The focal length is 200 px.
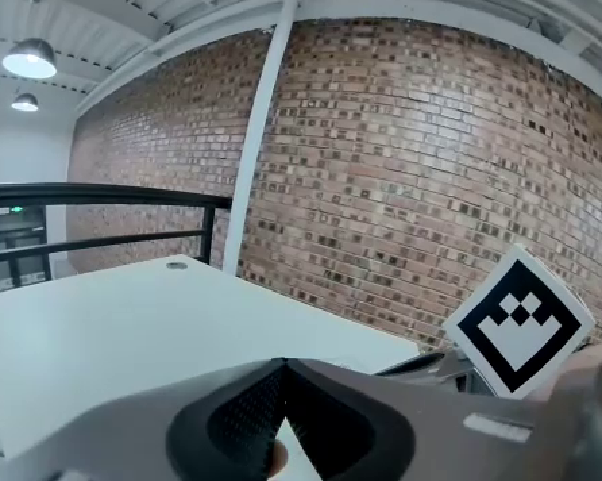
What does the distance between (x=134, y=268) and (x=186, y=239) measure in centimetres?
118.9

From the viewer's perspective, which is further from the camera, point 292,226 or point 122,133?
point 122,133

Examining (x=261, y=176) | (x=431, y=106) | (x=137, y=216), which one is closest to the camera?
(x=431, y=106)

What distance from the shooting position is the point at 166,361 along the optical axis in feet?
0.752

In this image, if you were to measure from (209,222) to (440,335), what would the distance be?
151.8 centimetres

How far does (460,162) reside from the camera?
896mm

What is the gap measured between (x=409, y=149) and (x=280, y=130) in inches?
29.77

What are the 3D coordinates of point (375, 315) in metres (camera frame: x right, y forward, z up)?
(0.433, 1.088, -0.420)

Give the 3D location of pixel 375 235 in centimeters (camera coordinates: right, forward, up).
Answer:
(40.0, 107.0, 2.9)

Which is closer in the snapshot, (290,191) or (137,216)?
(290,191)

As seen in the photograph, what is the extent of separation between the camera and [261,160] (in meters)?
1.265

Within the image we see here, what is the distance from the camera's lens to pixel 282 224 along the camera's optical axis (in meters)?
1.248

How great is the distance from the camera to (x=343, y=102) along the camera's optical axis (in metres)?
1.070

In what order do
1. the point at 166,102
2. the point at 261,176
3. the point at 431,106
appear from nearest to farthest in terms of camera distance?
the point at 431,106, the point at 261,176, the point at 166,102

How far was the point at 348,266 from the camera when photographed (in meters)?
1.128

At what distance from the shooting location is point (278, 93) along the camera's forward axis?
46.88 inches

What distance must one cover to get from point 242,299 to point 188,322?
0.523ft

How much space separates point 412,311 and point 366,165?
828 mm

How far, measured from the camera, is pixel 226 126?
1.339 meters

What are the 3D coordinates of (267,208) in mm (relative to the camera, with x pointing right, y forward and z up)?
(-207, 1273, 202)

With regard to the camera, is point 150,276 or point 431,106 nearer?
point 150,276

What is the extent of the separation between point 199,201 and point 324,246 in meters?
0.761

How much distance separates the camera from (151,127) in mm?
1641
